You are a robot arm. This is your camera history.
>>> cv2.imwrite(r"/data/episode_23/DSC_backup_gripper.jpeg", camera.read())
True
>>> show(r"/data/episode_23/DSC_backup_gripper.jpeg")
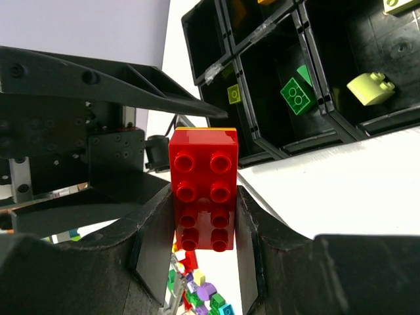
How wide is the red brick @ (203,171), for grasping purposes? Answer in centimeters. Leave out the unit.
3.3
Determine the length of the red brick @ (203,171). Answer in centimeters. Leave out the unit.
6.9
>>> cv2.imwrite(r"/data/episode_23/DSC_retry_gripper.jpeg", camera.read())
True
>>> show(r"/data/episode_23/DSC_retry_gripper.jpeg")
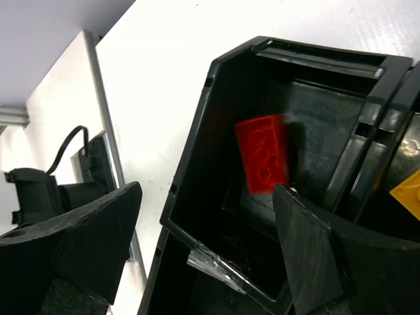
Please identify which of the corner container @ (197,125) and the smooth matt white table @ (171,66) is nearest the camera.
corner container
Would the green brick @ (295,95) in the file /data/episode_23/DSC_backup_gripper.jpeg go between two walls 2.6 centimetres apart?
no
